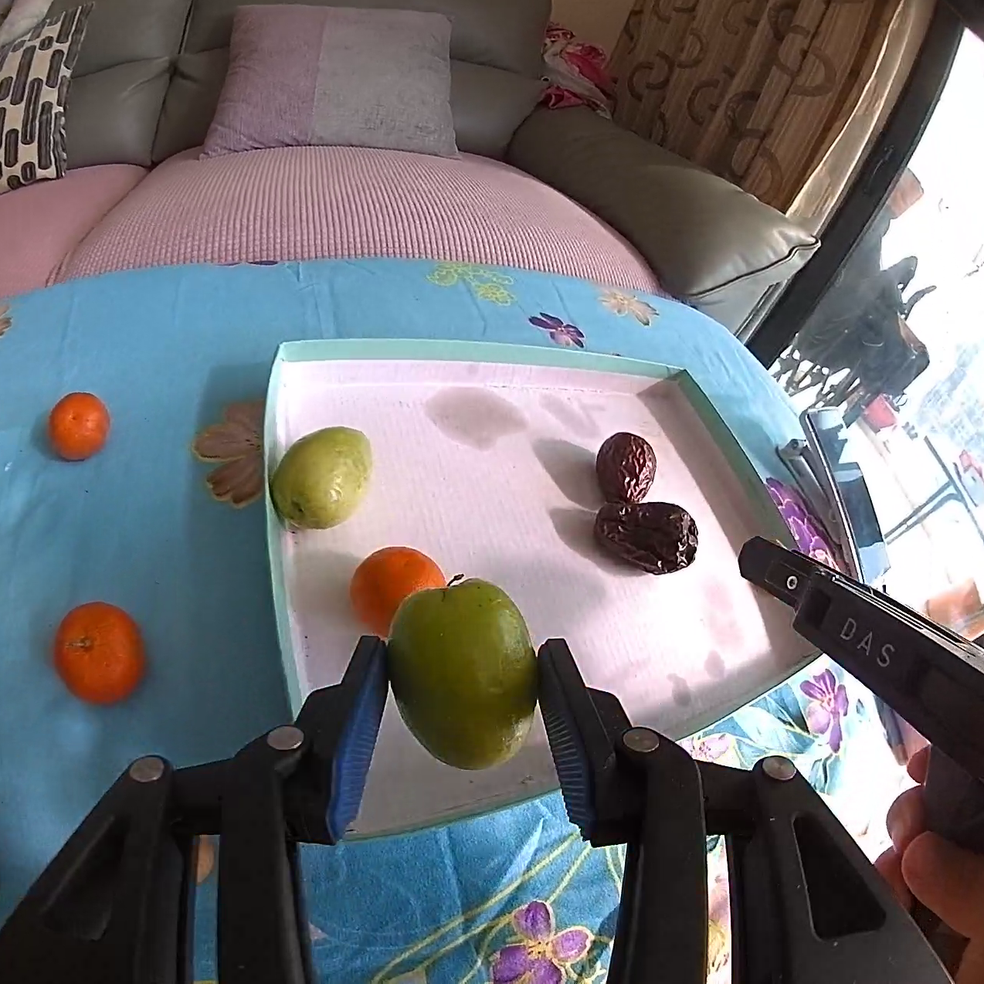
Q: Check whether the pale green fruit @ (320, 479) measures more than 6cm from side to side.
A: no
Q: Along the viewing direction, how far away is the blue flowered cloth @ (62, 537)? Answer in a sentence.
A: The camera depth at the blue flowered cloth @ (62, 537) is 16.4cm.
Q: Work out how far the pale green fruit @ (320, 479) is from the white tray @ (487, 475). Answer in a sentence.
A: Between the pale green fruit @ (320, 479) and the white tray @ (487, 475), the distance is 9.6cm.
